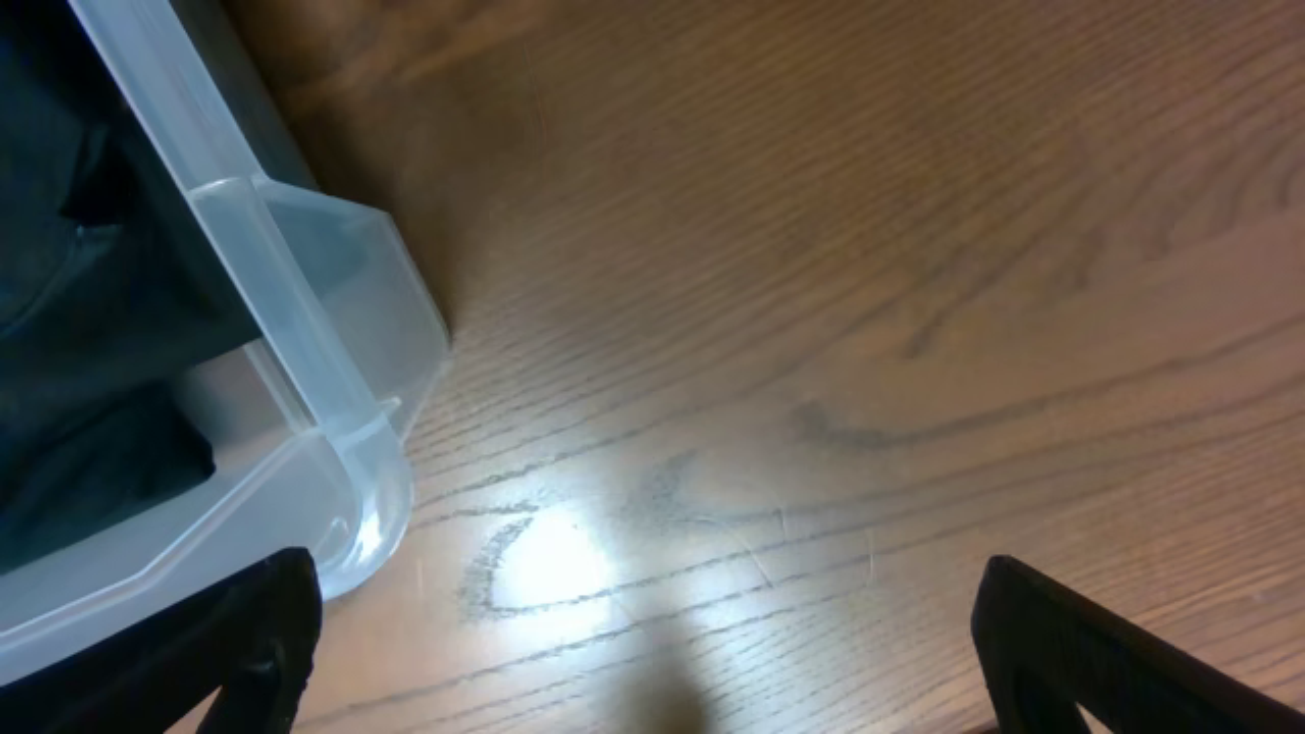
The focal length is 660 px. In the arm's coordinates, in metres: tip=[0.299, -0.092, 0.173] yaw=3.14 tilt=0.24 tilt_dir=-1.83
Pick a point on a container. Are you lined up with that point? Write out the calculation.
Container: pixel (292, 476)
Going straight down, the gripper lands at: (621, 359)
Error right in the picture ≈ -0.140 m
Error up in the picture ≈ -0.050 m
Picture right, in the arm's axes = (cos(yaw), sin(yaw)) = (cos(3.14), sin(3.14)) = (-1.000, 0.002)
Picture up, in the arm's axes = (-sin(yaw), cos(yaw)) = (-0.002, -1.000)
Move = error right * picture right + error up * picture up = -0.140 * (-1.000, 0.002) + (-0.050) * (-0.002, -1.000) = (0.140, 0.050) m
Target = tip + move = (0.299, -0.092) + (0.140, 0.050) = (0.439, -0.042) m
Length of the move = sqrt(0.140^2 + 0.050^2) = 0.149 m
Lined up (within 0.02 m)? 0.149 >= 0.02, so no
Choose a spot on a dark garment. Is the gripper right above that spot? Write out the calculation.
Dark garment: pixel (119, 298)
Going straight down, the gripper lands at: (621, 359)
Error right in the picture ≈ -0.151 m
Error up in the picture ≈ 0.033 m
Picture right, in the arm's axes = (cos(yaw), sin(yaw)) = (cos(3.14), sin(3.14)) = (-1.000, 0.002)
Picture up, in the arm's axes = (-sin(yaw), cos(yaw)) = (-0.002, -1.000)
Move = error right * picture right + error up * picture up = -0.151 * (-1.000, 0.002) + 0.033 * (-0.002, -1.000) = (0.151, -0.033) m
Target = tip + move = (0.299, -0.092) + (0.151, -0.033) = (0.450, -0.125) m
Length of the move = sqrt(0.151^2 + (-0.033)^2) = 0.155 m
Lined up (within 0.02 m)? 0.155 >= 0.02, so no
